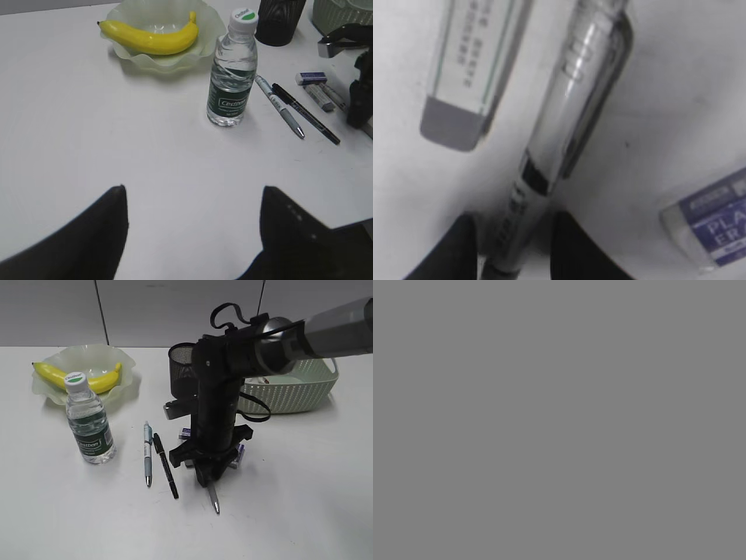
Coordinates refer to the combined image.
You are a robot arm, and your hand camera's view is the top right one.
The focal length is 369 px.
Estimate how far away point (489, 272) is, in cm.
12.3
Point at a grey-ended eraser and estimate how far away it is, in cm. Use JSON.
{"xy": [470, 66], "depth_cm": 8.4}
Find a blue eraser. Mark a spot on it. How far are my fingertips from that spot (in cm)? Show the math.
Where the fingertips would meet: at (515, 243), depth: about 12.1 cm
Blue eraser: at (721, 218), depth: about 10.1 cm
Forward = object depth - fingertip depth = 10.1 - 12.1 = -2.0 cm
Right of the fingertips: about 5.6 cm
Down from the fingertips: about -1.1 cm
Distance = sqrt(forward^2 + right^2 + down^2) = sqrt((-2.0)^2 + 5.6^2 + (-1.1)^2) = 6.0 cm
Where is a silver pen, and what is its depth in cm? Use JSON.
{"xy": [571, 119], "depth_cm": 9.0}
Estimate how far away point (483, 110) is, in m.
0.088
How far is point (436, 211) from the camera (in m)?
0.119
